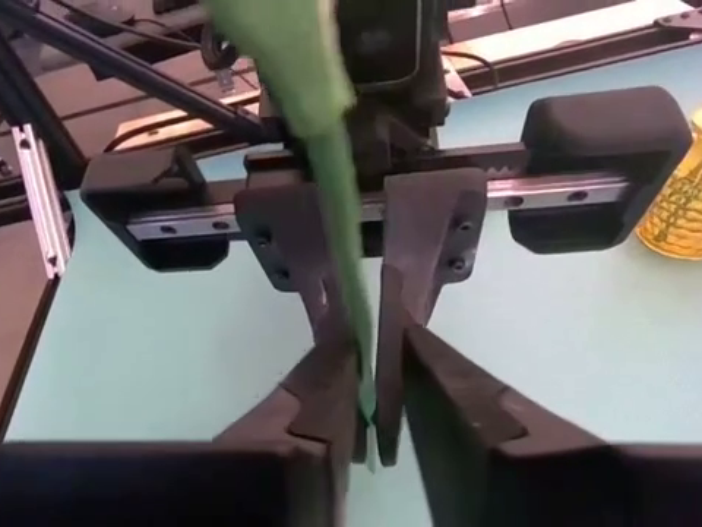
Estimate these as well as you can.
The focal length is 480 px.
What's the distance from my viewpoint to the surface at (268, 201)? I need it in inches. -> 5.6in
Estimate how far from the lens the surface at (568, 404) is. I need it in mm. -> 303mm
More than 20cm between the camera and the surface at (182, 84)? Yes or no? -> yes
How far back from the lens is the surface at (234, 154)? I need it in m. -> 0.500m
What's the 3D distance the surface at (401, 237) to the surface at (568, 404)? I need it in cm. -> 22.9cm
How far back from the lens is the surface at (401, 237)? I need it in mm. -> 136mm
